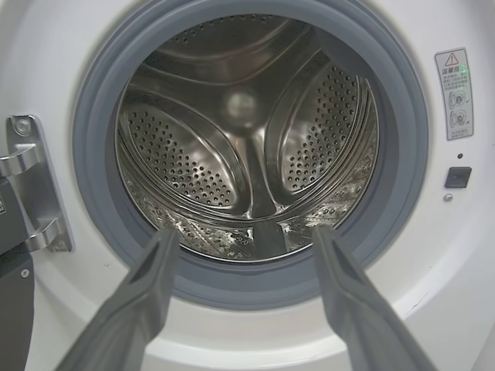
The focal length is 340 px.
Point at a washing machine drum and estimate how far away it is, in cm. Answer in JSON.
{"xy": [268, 148], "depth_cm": 70.8}
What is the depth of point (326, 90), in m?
0.664
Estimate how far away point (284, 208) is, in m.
0.773
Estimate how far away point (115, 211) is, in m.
0.349
